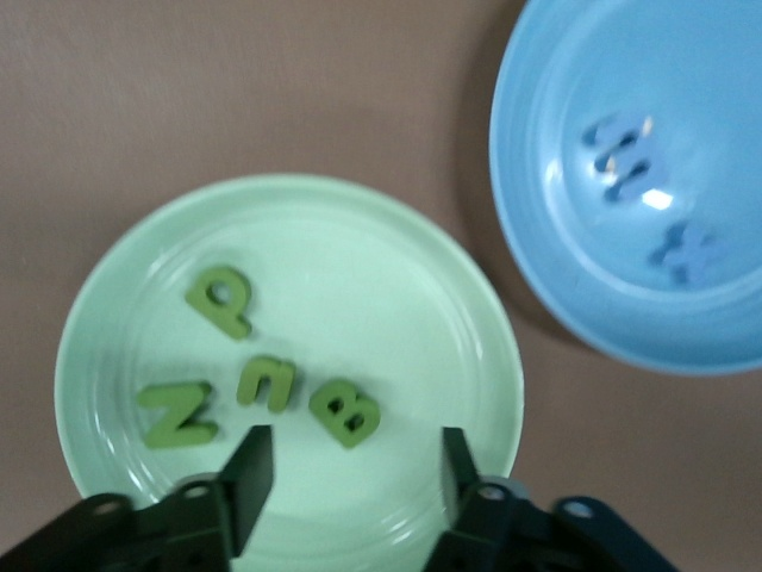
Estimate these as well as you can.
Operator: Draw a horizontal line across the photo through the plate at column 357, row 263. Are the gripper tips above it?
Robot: no
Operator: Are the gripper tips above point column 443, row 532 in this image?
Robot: yes
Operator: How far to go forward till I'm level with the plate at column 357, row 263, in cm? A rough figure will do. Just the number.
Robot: 5
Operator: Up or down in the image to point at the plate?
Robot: up
